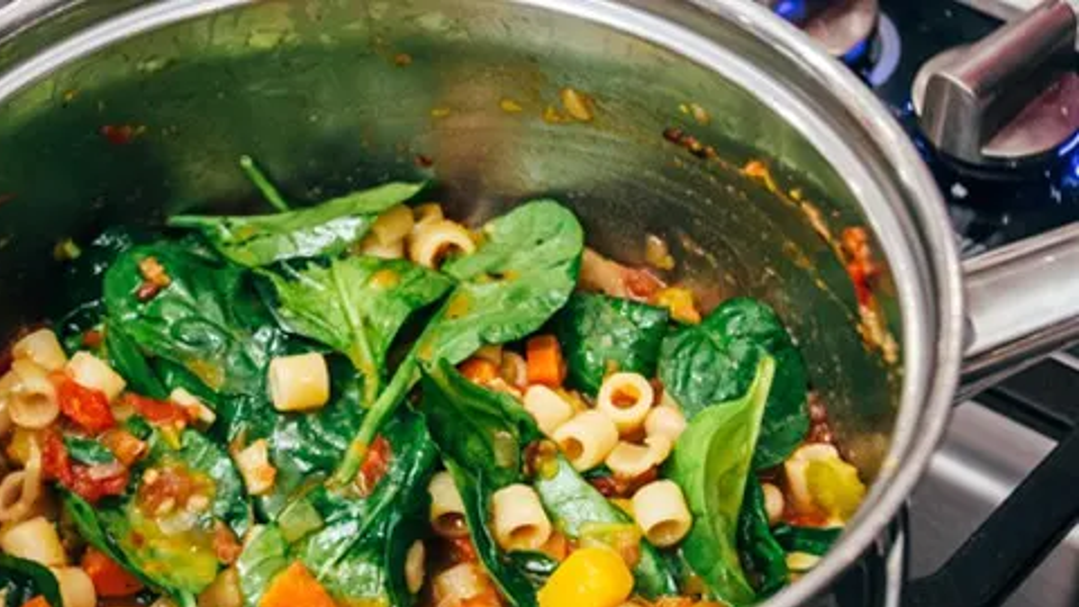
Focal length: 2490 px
- distance camera the yellow bell pepper piece located at (585, 592)
Measure in millimetres. Roughly is fine. Reply in plain English.
- Along the camera's viewing axis, the yellow bell pepper piece located at (585, 592) is 457 millimeters out.
- Find the distance between the spinach leaf located at (484, 473) and the camera. Measure in millimetres. Roughly is fine. Reply in plain English.
- Seen from the camera, the spinach leaf located at (484, 473) lies at a depth of 481 millimeters.
- What's the length of the vector from the green leafy greens located at (486, 304) to the spinach leaf located at (484, 473) in millimetres? Roughly is fine. Reply in plain English.
- The distance separating the green leafy greens located at (486, 304) and the spinach leaf located at (484, 473) is roughly 41 millimeters.
- Please give distance of the point at (257, 131) from the yellow bell pepper piece located at (585, 592). Measure in millimetres. Roughly is fine. Reply in plain English.
- The segment joining the point at (257, 131) and the yellow bell pepper piece located at (585, 592) has a length of 122 millimeters.
- i need the depth for the green leafy greens located at (486, 304)
Measure in millimetres. Roughly is fine. Reply in plain English.
- The scene depth at the green leafy greens located at (486, 304) is 504 millimeters.
